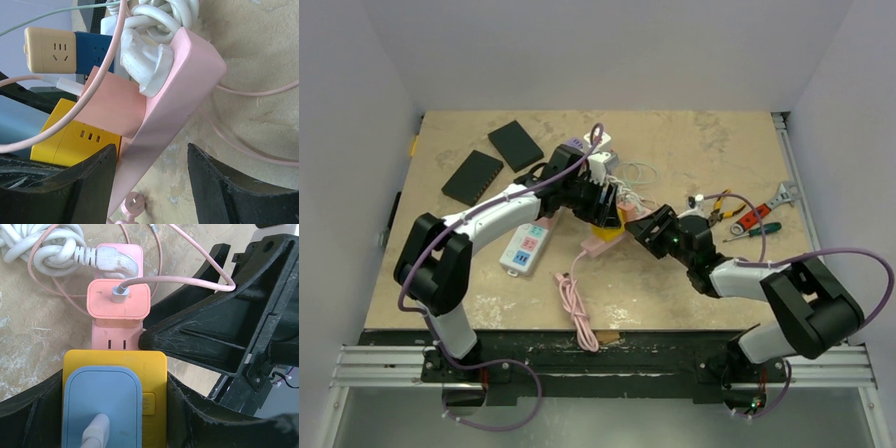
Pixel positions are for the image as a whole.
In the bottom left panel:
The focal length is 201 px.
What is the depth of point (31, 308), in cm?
21.3
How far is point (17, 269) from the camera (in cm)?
20.4
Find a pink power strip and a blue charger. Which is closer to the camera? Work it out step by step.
Pink power strip: pixel (116, 343), depth ≈ 15.1 cm
Blue charger: pixel (102, 406), depth ≈ 9.6 cm
Depths: 9.6 < 15.1
Answer: blue charger
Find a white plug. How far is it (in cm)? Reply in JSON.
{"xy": [113, 259], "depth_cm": 15.0}
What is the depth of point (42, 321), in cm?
21.9
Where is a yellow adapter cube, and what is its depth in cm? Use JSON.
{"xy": [113, 358], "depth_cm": 11.2}
